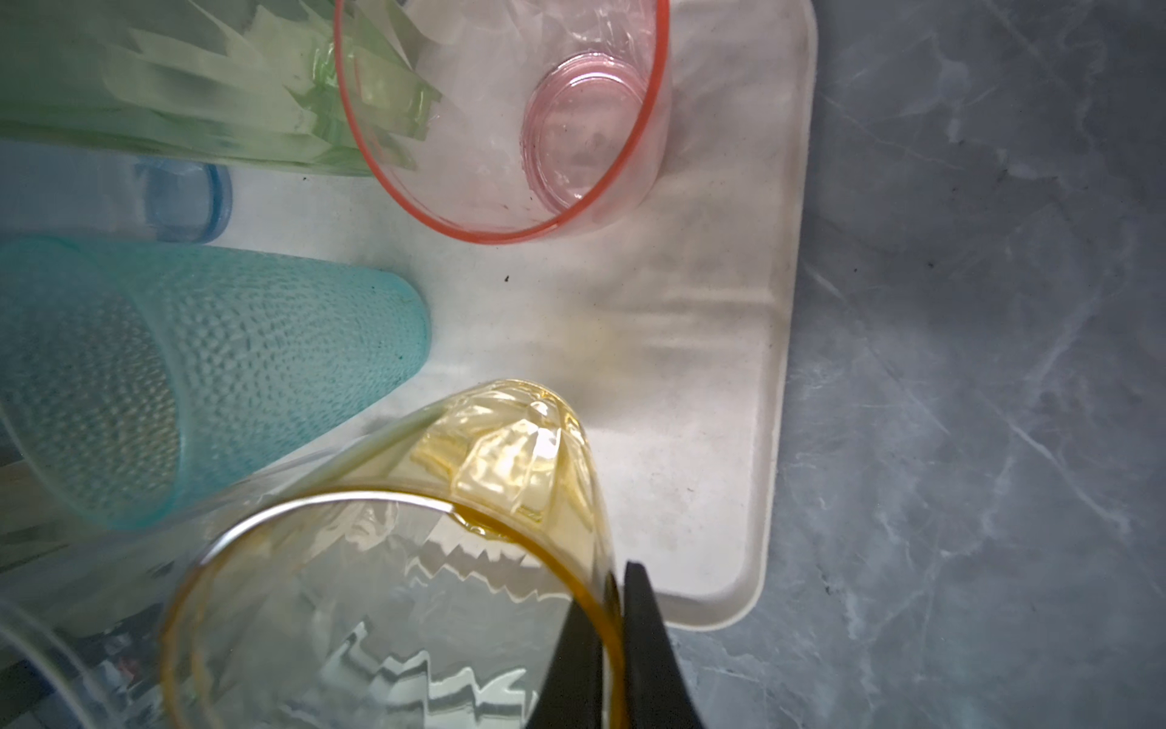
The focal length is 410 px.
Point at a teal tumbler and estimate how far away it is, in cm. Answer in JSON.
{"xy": [184, 360], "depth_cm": 10.7}
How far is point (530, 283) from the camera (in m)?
0.20
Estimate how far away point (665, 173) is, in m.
0.17
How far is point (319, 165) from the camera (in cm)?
16.4
